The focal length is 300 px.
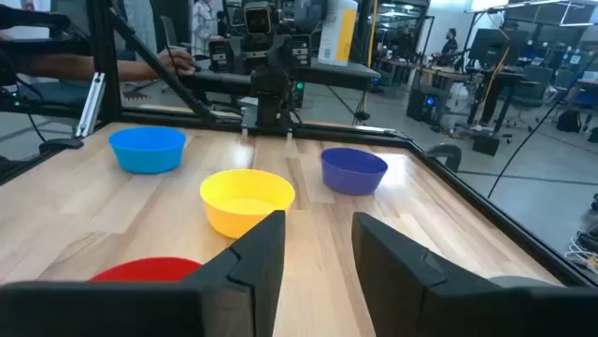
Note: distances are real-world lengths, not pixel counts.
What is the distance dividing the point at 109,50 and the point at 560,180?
15.891 feet

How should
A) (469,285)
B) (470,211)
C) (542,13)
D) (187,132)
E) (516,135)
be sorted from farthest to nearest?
(516,135) → (542,13) → (187,132) → (470,211) → (469,285)

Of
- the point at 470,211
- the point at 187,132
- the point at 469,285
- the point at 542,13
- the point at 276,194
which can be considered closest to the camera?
the point at 469,285

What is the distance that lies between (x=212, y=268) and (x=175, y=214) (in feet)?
1.184

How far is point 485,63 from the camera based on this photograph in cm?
441.6

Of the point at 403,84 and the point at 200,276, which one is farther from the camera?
the point at 403,84

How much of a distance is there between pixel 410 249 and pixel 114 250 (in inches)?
13.39

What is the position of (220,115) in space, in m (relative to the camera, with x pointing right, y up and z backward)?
(-0.196, 0.140, -0.778)

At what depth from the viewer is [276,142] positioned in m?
0.698

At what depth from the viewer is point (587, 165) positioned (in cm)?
444.8

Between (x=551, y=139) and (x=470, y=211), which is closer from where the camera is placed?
(x=470, y=211)

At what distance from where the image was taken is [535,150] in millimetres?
4843

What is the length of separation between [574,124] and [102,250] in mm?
7524

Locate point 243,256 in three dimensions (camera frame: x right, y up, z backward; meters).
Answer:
(-0.012, -0.020, -0.070)

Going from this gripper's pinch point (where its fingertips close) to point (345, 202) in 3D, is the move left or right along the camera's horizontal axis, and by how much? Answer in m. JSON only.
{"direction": "right", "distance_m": 0.066}

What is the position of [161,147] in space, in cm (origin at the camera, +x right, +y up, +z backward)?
(-25.2, 4.2, -55.9)

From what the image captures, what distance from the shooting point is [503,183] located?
11.288 ft

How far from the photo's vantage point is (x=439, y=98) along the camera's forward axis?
479.9 centimetres

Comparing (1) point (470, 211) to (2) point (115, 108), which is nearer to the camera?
(1) point (470, 211)

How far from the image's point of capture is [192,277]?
6.2cm

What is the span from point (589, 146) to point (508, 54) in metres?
2.480

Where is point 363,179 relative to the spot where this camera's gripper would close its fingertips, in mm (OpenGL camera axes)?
(95, 4, -378)

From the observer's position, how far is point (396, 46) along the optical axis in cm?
471.7

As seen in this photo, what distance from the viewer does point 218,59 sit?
551mm

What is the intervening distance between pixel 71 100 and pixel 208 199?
0.609 meters

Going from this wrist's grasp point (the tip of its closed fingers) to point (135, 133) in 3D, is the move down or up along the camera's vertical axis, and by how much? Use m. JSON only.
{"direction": "up", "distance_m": 0.084}

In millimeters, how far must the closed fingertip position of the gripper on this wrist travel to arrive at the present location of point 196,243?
277
